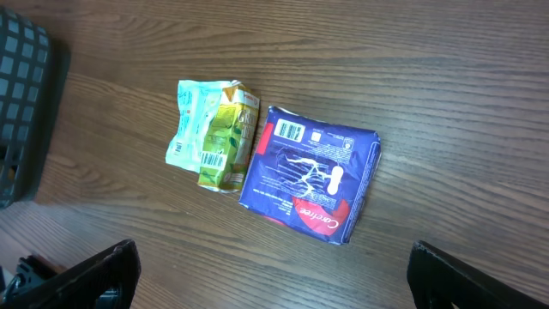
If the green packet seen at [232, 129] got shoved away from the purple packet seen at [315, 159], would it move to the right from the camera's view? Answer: no
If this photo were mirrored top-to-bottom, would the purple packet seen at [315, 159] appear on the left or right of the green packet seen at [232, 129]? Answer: right
